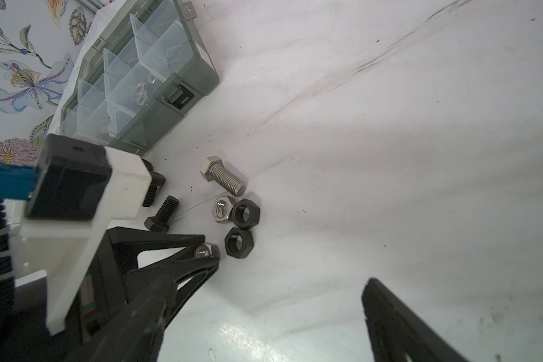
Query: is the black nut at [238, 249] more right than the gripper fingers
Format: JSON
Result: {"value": false}
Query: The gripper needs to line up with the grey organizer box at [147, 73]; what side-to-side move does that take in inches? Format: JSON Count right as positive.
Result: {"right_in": -6.1}
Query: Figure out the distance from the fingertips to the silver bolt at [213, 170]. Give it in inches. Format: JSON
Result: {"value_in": 6.0}
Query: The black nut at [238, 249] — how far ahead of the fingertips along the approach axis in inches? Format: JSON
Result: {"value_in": 3.5}
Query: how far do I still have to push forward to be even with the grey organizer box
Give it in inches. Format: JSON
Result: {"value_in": 10.3}
